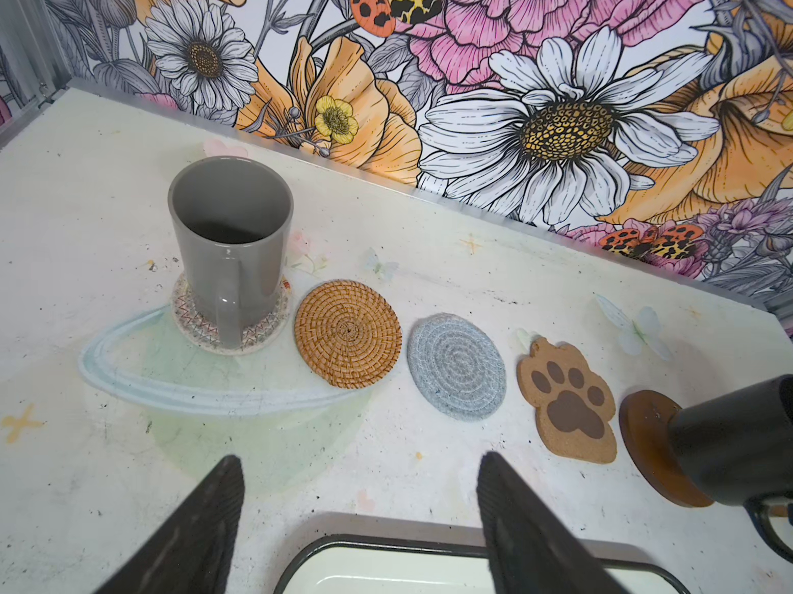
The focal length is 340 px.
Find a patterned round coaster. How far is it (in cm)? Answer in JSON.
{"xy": [346, 323], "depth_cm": 34.5}
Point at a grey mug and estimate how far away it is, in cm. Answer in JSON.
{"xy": [230, 200], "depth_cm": 27.0}
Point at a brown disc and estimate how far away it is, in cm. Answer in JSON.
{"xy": [645, 412], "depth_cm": 38.3}
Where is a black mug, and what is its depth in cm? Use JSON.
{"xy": [768, 444], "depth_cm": 27.4}
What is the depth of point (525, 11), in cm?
34.4
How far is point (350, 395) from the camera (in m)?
0.313
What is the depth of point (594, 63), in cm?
37.2
